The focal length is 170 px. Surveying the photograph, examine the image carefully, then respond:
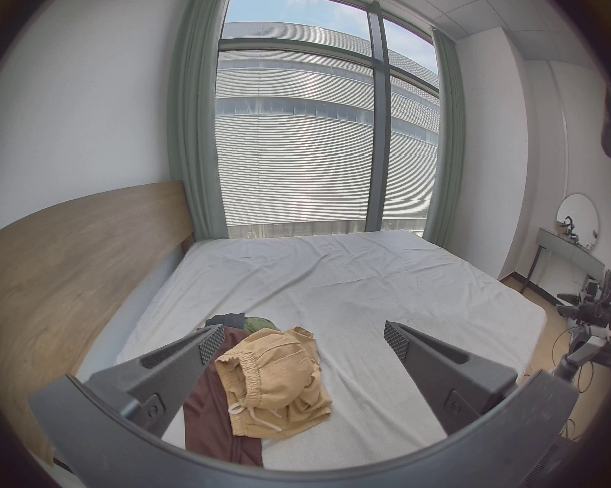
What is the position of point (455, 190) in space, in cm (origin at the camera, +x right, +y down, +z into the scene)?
(172.2, -60.1, 153.4)

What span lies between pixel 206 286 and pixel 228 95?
1.396 m

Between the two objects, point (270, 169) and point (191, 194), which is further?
point (270, 169)

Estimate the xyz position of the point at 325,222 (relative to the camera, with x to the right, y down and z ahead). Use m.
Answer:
(0.190, -0.197, 1.585)

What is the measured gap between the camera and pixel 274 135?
1.203 meters

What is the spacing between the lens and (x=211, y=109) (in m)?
0.872

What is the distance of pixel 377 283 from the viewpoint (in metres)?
0.805

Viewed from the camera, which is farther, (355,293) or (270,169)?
(270,169)

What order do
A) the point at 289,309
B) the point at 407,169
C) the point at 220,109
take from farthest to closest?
the point at 407,169 → the point at 220,109 → the point at 289,309

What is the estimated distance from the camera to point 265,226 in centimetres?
144.3

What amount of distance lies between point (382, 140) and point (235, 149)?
1.260 m

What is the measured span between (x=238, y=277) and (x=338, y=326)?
52.1 cm

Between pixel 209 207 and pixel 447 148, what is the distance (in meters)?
2.336

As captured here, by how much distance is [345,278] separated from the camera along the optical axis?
842 mm

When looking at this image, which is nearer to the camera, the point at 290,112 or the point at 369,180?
the point at 290,112

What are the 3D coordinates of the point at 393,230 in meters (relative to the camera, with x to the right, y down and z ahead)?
(0.882, -0.134, 1.622)

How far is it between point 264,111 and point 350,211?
1157 mm

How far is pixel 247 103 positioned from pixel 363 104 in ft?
3.367

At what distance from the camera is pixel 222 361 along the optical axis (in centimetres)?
32.9

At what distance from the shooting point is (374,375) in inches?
15.61

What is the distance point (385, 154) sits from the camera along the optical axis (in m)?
1.340

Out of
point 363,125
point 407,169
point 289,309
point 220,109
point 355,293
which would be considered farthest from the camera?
point 407,169

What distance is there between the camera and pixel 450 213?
161.2 cm
